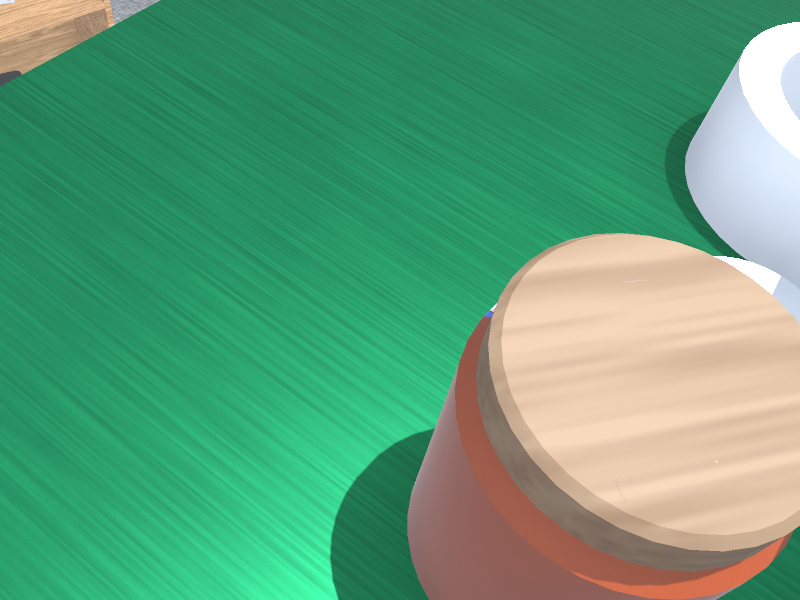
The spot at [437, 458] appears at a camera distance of 172 mm.
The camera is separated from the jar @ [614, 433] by 133 mm.
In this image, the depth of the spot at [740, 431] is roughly 137 mm.
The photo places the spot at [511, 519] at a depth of 142 mm.
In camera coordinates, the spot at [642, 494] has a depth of 127 mm.
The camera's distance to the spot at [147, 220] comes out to 272 mm.
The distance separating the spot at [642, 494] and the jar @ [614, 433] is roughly 11 mm.
